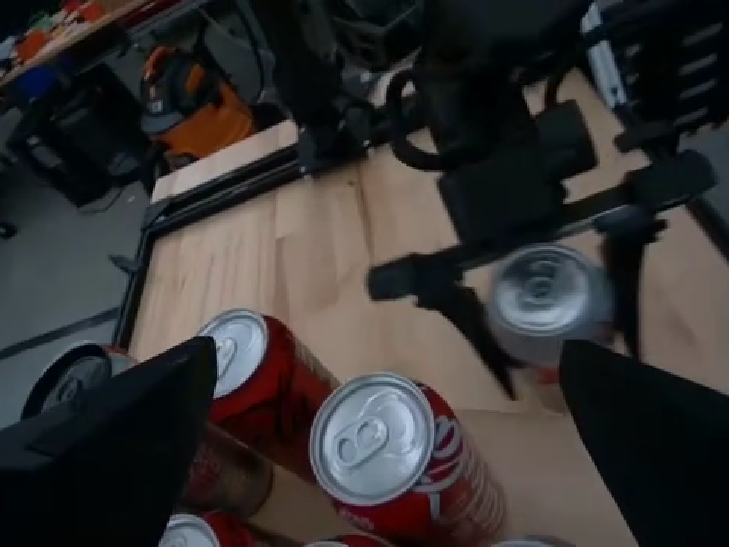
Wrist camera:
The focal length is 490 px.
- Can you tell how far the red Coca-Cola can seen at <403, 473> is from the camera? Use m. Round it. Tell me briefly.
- Depth: 0.18 m.
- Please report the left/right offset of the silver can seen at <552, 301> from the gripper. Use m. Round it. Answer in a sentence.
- It's 0.09 m right.
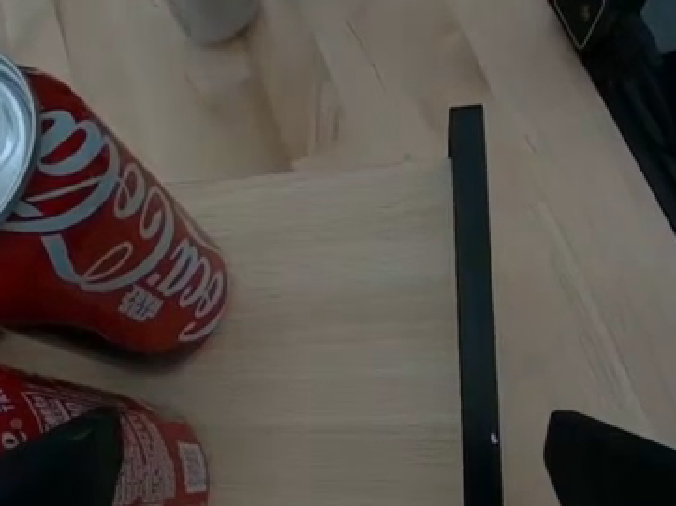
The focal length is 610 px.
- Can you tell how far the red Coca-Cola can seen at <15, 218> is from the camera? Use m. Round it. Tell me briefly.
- Depth: 0.13 m.
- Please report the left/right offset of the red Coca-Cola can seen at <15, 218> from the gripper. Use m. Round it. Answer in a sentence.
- It's 0.07 m left.
